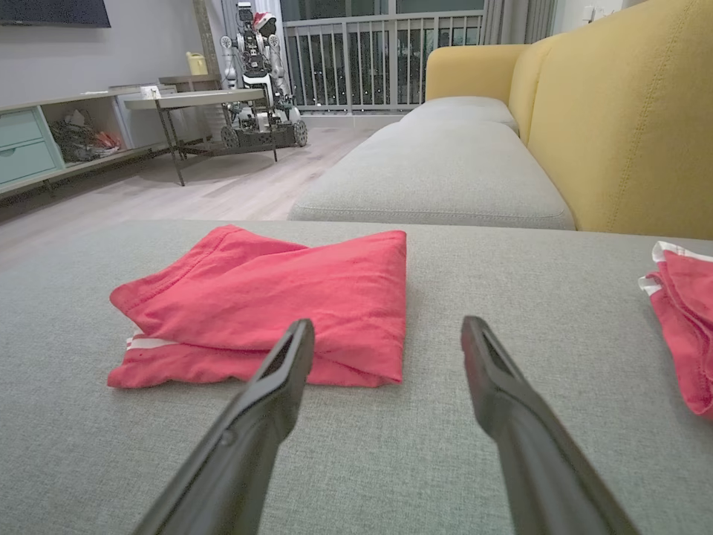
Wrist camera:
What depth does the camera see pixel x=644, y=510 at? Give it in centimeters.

15.4 centimeters

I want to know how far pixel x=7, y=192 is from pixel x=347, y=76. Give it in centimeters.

308.3 centimeters

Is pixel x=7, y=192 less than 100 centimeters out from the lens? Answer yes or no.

No

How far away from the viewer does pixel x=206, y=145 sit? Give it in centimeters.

324.5 centimeters

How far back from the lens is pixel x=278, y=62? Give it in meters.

3.125 meters

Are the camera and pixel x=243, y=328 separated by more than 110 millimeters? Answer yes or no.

Yes

